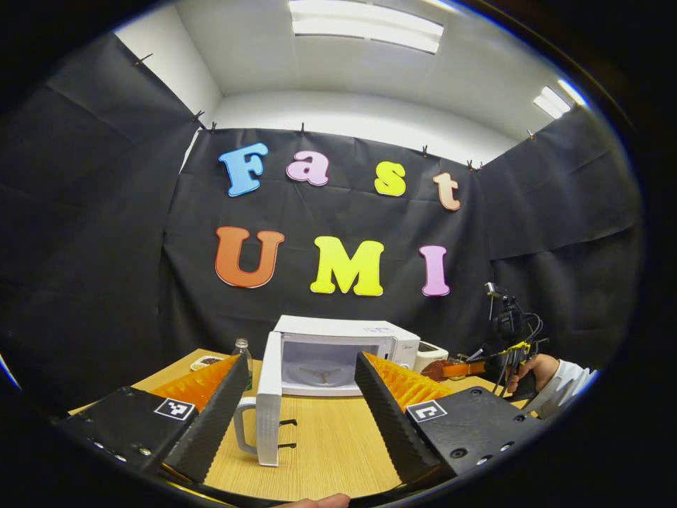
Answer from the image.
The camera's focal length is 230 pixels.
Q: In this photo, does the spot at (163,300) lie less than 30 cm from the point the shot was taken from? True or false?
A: False.
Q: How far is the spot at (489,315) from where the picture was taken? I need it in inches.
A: Maybe 38.2 in.
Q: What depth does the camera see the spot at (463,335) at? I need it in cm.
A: Close to 96.3 cm.
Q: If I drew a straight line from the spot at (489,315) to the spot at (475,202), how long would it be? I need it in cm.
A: 73.5 cm
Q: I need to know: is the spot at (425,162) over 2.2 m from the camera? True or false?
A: False.
